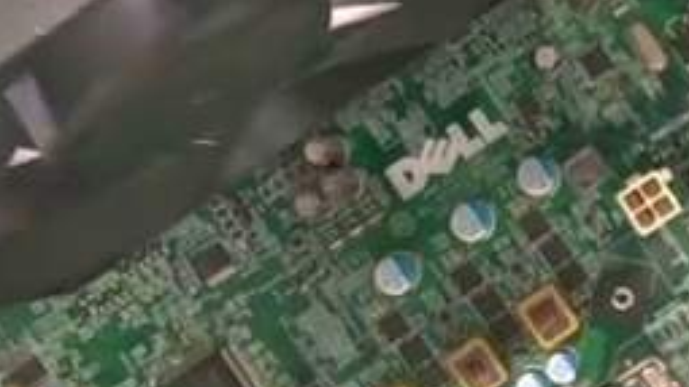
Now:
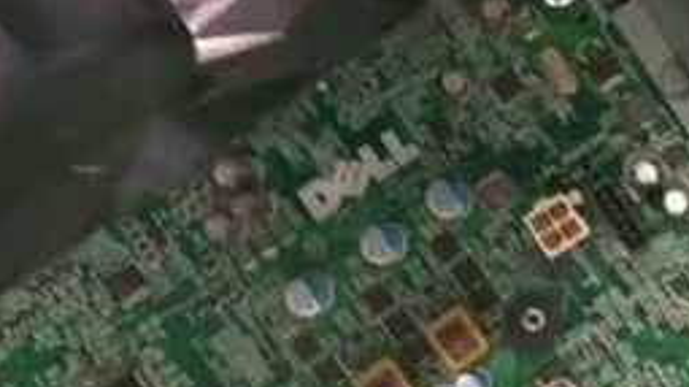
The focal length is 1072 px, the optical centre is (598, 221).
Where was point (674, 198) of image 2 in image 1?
out of view
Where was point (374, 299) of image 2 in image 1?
[462, 277]
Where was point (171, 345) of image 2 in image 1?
[258, 323]
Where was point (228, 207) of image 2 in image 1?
[318, 184]
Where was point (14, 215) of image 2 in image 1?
[127, 188]
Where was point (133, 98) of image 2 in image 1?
[268, 66]
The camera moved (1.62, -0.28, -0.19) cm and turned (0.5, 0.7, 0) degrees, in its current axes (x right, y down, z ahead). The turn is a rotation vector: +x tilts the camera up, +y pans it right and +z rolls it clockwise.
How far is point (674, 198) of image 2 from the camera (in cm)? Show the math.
In image 1: out of view, so can't triangulate
Depth by eye ≈ 22.2 cm
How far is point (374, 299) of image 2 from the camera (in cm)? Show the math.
In image 1: (462, 277)
Lens distortion: small
Without the rotation = (462, 277) rotated by (-0.5, -0.7, 0) degrees = (449, 286)
Parallax in x = 449 - 374 = 75 px
Pixels from centre = 449 - 598 = -149 px
Depth = (focal length × move right - pixels from centre × move ahead) / parallax = (1072 × 1.62 - (-149) × (-0.19)) / 75 = (1736.64 - 28.31) / 75 = 1708.33 / 75 = 22.8 cm
